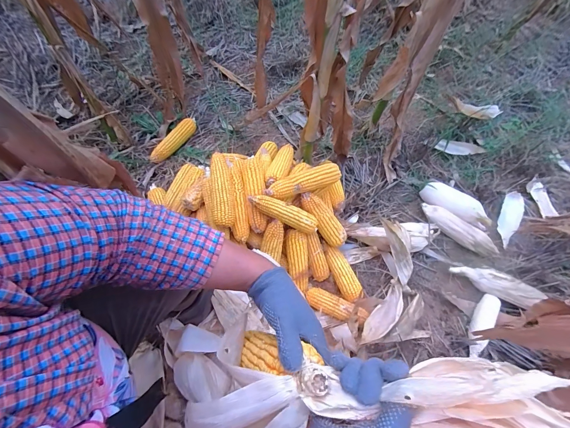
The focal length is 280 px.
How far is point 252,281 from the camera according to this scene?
347 millimetres

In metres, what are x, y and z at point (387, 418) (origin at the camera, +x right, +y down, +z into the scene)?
(0.087, 0.173, 0.237)

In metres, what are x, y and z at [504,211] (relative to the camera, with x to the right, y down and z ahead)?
(0.769, -0.008, 0.980)

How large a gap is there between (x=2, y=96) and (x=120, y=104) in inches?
40.39

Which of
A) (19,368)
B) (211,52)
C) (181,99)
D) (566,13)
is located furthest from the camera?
(566,13)

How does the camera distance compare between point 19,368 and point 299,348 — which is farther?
point 299,348

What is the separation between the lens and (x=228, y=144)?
104.2 centimetres

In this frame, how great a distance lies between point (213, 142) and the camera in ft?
3.43

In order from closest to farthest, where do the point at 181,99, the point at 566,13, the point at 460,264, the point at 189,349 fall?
1. the point at 189,349
2. the point at 460,264
3. the point at 181,99
4. the point at 566,13

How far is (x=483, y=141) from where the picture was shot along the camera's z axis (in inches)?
43.36

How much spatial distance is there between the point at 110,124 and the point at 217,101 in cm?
43.0

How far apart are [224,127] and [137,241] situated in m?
0.84

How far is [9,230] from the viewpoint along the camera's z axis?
20.9 centimetres

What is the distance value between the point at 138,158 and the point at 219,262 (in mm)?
818

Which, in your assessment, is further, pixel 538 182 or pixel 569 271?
pixel 538 182

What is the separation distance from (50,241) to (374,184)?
36.74 inches

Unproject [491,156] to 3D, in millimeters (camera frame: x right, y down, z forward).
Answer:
(795, -222, 1075)

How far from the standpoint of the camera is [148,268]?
327 millimetres

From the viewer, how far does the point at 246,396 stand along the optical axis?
0.936ft

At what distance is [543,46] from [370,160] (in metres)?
1.25

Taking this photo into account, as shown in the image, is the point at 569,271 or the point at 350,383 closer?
the point at 350,383

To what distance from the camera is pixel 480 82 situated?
1298 mm

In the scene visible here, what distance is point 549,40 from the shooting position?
4.813 feet
